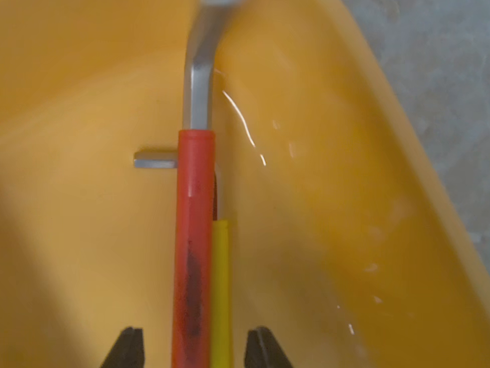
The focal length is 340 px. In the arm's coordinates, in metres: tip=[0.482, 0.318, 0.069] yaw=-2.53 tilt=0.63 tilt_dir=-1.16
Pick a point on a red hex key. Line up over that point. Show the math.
Red hex key: pixel (194, 221)
Going straight down, the gripper lands at: (189, 313)
Offset right in the picture ~ 0.002 m
Offset up in the picture ~ 0.029 m
Picture right, in the arm's axes = (cos(yaw), sin(yaw)) = (cos(-2.53), sin(-2.53)) = (-0.819, -0.574)
Picture up, in the arm's axes = (-sin(yaw), cos(yaw)) = (0.574, -0.819)
Move = offset right * picture right + offset up * picture up = 0.002 * (-0.819, -0.574) + 0.029 * (0.574, -0.819) = (0.015, -0.025) m
New position = tip + move = (0.482, 0.318) + (0.015, -0.025) = (0.497, 0.293) m
Distance to move = sqrt(0.015**2 + (-0.025)**2) = 0.029 m
Lined up already (within 0.02 m)? 0.029 >= 0.02, so no
